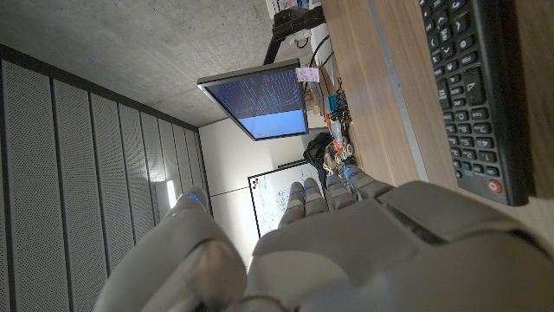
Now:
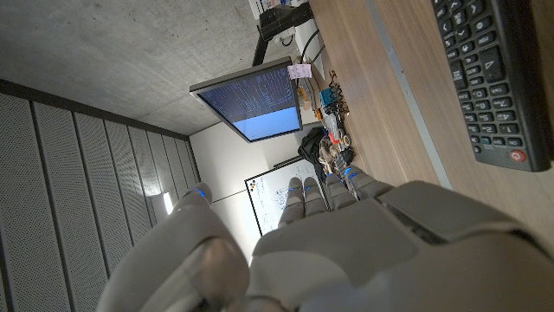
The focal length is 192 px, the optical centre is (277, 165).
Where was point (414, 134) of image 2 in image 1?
[406, 151]
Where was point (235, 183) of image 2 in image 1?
[239, 179]
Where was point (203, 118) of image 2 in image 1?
[214, 111]
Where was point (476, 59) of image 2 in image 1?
[459, 79]
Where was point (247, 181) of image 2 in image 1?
[250, 178]
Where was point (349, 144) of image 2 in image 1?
[352, 153]
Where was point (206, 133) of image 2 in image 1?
[215, 126]
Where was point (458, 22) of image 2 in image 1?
[444, 38]
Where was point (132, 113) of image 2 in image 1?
[145, 100]
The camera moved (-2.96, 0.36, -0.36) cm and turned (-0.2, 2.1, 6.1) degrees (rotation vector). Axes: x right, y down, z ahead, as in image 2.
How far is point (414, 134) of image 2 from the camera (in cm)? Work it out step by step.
In image 1: (406, 151)
Lens distortion: small
With the camera's turn undone = (406, 151) rotated by (0.2, -2.1, -6.1) degrees = (394, 138)
Parallax in x = 394 - 414 = -20 px
Pixels from centre = 394 - 277 = 117 px
Depth = (focal length × move right - pixels from centre × move ahead) / parallax = (192 × (-2.96) - 117 × (-0.36)) / (-20) = (-568.32 - (-42.12)) / (-20) = -526.2 / (-20) = 26.3 cm
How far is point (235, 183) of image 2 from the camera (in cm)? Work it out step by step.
In image 1: (239, 179)
Lens distortion: small
With the camera's turn undone = (239, 179) rotated by (0.2, -2.1, -6.1) degrees = (233, 183)
Parallax in x = 233 - 235 = -2 px, too small to triangulate
Depth ≈ 241.9 cm
